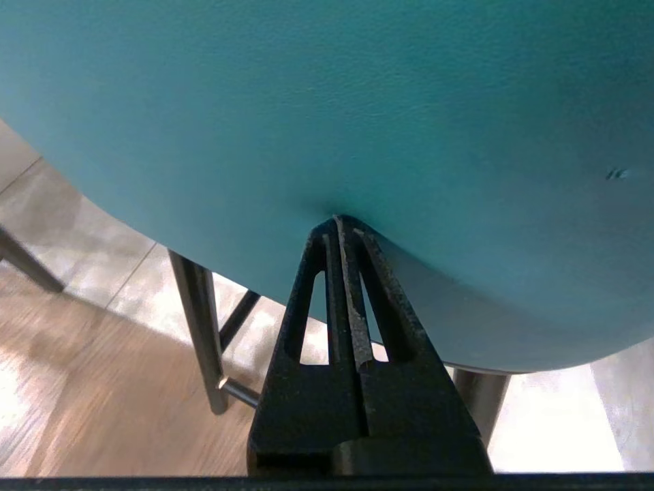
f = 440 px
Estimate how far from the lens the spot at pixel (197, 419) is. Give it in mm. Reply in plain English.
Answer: From the viewpoint of this photo, the spot at pixel (197, 419) is 725 mm away.
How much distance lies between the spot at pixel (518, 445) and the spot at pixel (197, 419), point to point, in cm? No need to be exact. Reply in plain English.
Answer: Going straight from the spot at pixel (518, 445) to the spot at pixel (197, 419) covers 51 cm.
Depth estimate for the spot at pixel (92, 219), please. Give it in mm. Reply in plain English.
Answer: The distance between the lens and the spot at pixel (92, 219) is 1021 mm.
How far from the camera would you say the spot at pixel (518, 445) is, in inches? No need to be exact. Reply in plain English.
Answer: The spot at pixel (518, 445) appears at a camera distance of 27 in.
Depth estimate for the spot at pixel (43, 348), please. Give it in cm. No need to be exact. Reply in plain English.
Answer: The spot at pixel (43, 348) appears at a camera distance of 82 cm.
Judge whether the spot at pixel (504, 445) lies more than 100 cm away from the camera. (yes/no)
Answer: No.
